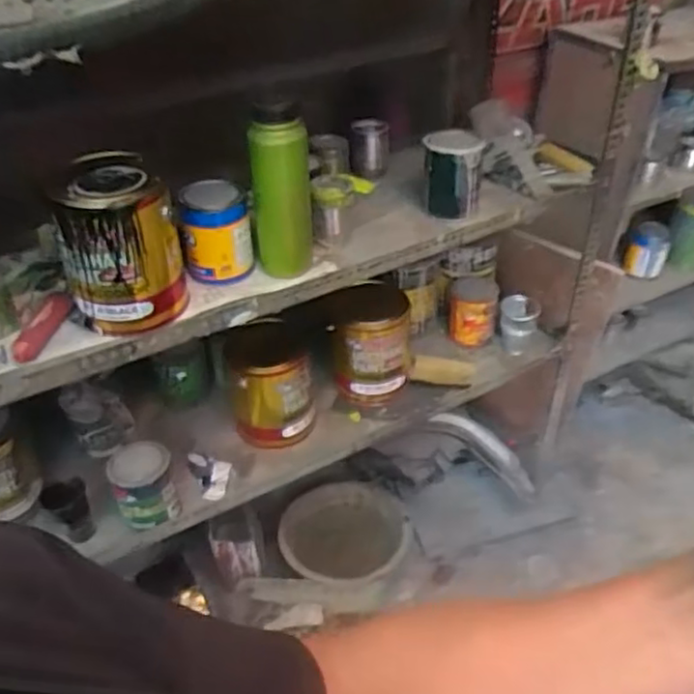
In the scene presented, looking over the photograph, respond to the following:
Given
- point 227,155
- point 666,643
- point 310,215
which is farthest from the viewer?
point 227,155

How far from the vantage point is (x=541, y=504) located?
1.82 m

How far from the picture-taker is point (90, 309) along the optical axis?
3.078ft

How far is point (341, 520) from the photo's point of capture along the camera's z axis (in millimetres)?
1666

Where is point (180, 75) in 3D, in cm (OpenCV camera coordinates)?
(-30.6, -49.8, 123.6)

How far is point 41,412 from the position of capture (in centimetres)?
121.0

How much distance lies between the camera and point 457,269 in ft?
5.00

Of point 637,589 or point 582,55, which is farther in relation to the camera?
point 582,55

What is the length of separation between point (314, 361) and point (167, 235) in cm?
56.2

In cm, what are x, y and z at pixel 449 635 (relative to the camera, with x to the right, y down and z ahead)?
(5.9, 16.5, 38.5)

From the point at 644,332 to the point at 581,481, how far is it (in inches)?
19.19

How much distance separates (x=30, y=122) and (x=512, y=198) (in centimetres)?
93.5

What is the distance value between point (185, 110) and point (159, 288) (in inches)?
19.70

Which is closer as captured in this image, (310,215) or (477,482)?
(310,215)

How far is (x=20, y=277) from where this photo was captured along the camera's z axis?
1.08 m

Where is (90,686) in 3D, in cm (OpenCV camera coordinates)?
(-9.4, 12.5, 24.7)

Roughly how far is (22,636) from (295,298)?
0.81m

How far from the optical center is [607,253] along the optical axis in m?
1.50

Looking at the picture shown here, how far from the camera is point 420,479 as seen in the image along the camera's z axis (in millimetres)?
1671

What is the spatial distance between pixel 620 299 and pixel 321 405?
2.900 feet

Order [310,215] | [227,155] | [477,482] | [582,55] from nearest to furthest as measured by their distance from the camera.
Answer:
1. [310,215]
2. [227,155]
3. [582,55]
4. [477,482]

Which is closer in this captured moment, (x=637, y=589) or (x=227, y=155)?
(x=637, y=589)

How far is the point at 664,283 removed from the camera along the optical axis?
6.044ft
